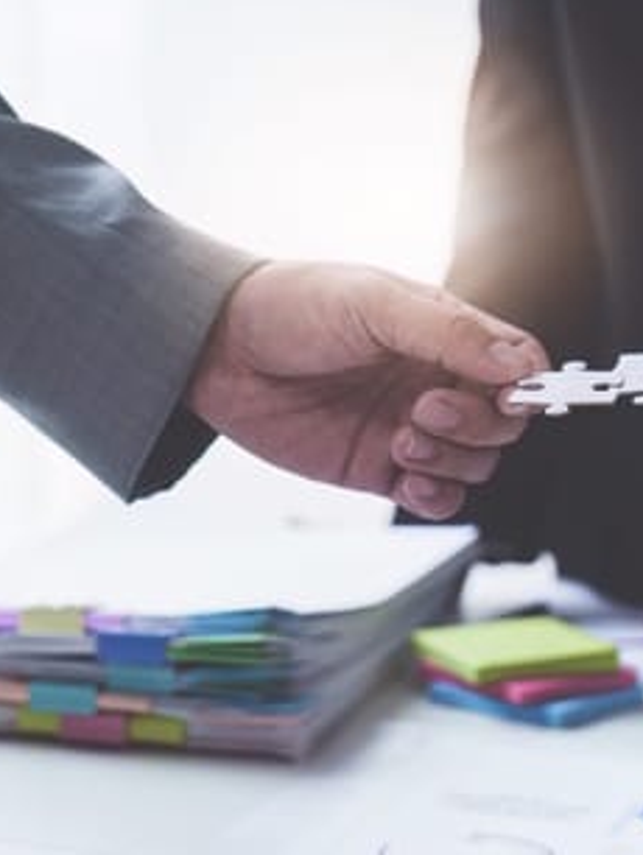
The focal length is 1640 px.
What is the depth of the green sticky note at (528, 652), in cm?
105.2
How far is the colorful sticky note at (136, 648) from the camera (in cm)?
99.0
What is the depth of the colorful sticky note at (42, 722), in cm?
100.1
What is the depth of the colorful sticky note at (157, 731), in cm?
98.3
